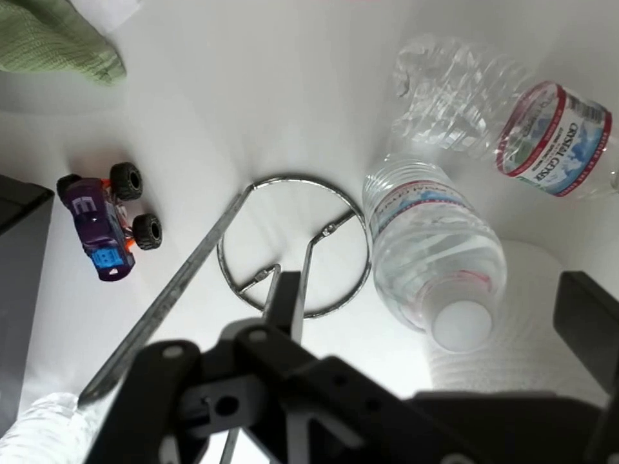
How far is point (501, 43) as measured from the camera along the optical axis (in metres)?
0.333

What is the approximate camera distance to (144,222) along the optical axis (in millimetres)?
384

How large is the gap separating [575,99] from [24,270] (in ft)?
1.359

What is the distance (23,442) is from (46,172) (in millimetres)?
239

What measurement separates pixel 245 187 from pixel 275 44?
0.366 feet

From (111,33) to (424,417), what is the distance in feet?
1.169

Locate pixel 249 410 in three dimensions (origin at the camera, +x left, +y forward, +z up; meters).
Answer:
(0.014, 0.117, -0.044)

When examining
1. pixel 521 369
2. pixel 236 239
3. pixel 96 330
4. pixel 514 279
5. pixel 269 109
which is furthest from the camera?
pixel 96 330

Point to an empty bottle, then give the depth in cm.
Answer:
(555, 138), 28.7 cm

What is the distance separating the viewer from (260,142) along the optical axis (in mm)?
371

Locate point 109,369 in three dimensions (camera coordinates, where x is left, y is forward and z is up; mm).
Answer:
(66, 163, -46)

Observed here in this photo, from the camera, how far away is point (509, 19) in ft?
1.073

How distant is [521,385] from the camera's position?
0.230m

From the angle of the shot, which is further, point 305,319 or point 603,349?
point 305,319

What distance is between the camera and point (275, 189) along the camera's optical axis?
38.5 centimetres

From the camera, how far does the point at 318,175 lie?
0.380 meters

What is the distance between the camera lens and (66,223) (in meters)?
0.403

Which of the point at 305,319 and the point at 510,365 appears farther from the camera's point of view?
the point at 305,319
